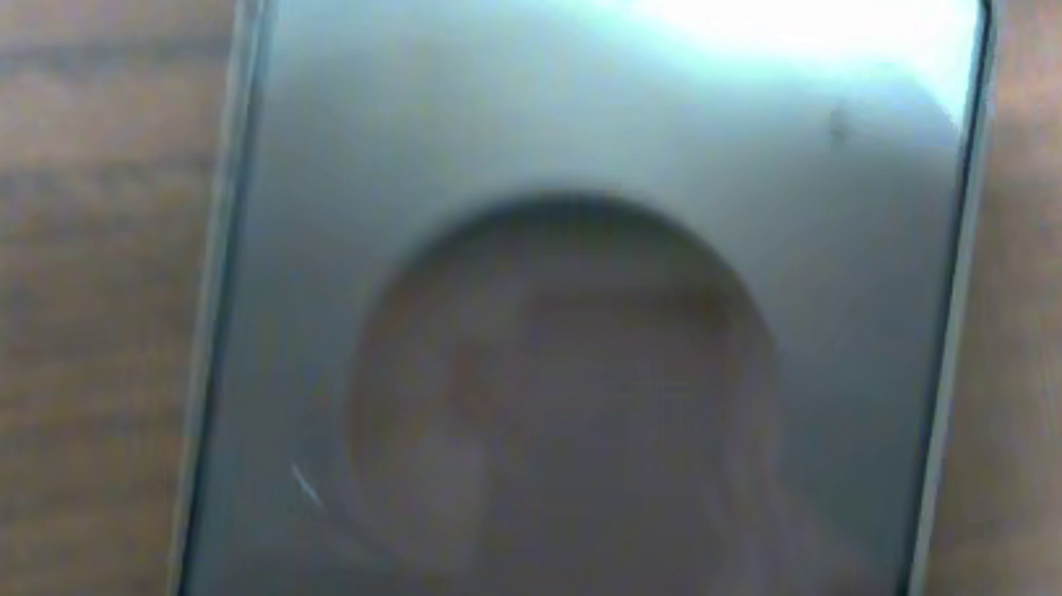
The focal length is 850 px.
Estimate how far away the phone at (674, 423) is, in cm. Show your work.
Actual size ~ 7.6 cm
Edges: (198, 368), (937, 454)
Size in the image = sqrt((937 - 198)**2 + (454 - 368)**2) = 744 px
Depth = focal length * actual size / size in the image = 850 * 7.6 / 744 = 8.7 cm
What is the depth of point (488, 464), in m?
0.085
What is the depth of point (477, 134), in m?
0.083
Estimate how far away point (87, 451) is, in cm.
9.6
